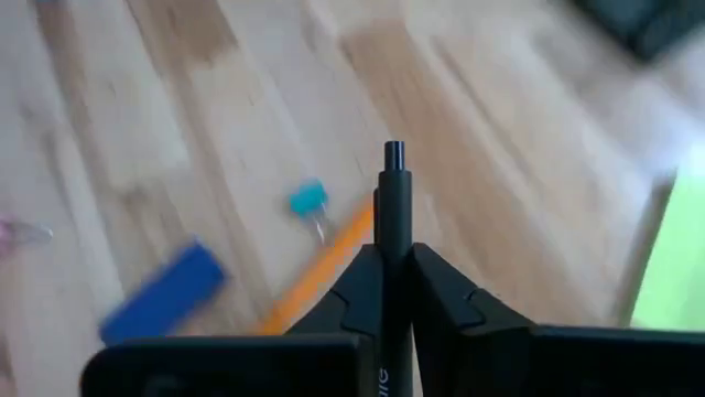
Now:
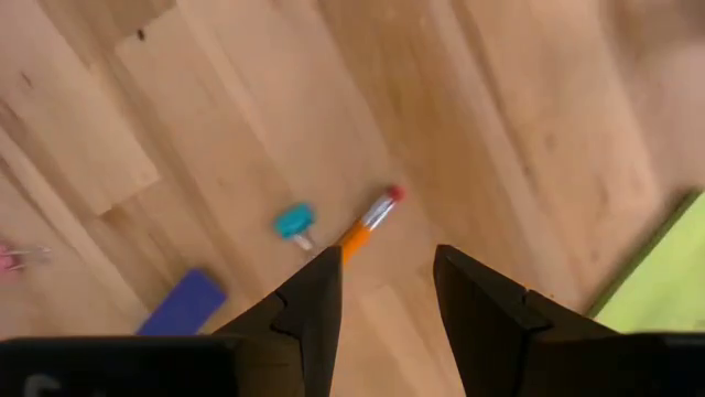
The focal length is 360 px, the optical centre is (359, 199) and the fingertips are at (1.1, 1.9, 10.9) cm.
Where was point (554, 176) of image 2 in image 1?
[545, 170]
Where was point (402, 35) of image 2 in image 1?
[405, 70]
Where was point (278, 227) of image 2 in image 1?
[289, 207]
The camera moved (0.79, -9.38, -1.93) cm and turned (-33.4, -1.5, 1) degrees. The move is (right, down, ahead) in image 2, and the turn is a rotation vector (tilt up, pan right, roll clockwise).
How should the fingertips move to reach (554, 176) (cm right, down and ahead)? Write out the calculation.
Match in image 1: (545, 170)
Lens distortion: small
Without the rotation = (545, 170) rotated by (33.4, 1.5, -1) degrees = (607, -90)
Disparity in y = -90 − 176 = -266 px
Pixels from centre = -90 − 199 = -289 px
Depth = (focal length × move down − pixels from centre × move ahead) ÷ disparity = (360 × (-9.38) − (-289) × (-1.93)) ÷ (-266) = (-3376.8 − 557.77) ÷ (-266) = -3934.57 ÷ (-266) = 14.8 cm
Right of the camera = (x − centre x) × depth ÷ focal length = (554 − 359) × 14.8 ÷ 360 = 8.0 cm
Down from the camera = (y − centre y) × depth ÷ focal length = (176 − 199) × 14.8 ÷ 360 = -0.9 cm
From the fingertips = (right, down, depth) − fingertips = (8.0, -0.9, 14.8) − (1.1, 1.9, 10.9) = (6.9, -2.8, 3.9) cm
Between the fingers? no
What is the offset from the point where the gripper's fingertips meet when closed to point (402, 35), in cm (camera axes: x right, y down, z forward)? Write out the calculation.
Match in image 1: (405, 70)
Lens distortion: small
Without the rotation = (405, 70) rotated by (33.4, 1.5, -1) degrees = (438, -284)
Disparity in y = -284 − 35 = -319 px
Pixels from centre = -284 − 199 = -483 px
Depth = (focal length × move down − pixels from centre × move ahead) ÷ disparity = (360 × (-9.38) − (-483) × (-1.93)) ÷ (-319) = (-3376.8 − 932.19) ÷ (-319) = -4308.99 ÷ (-319) = 13.5 cm
Right of the camera = (x − centre x) × depth ÷ focal length = (402 − 359) × 13.5 ÷ 360 = 1.6 cm
Down from the camera = (y − centre y) × depth ÷ focal length = (35 − 199) × 13.5 ÷ 360 = -6.2 cm
From the fingertips = (right, down, depth) − fingertips = (1.6, -6.2, 13.5) − (1.1, 1.9, 10.9) = (0.5, -8.1, 2.6) cm
Between the fingers? no
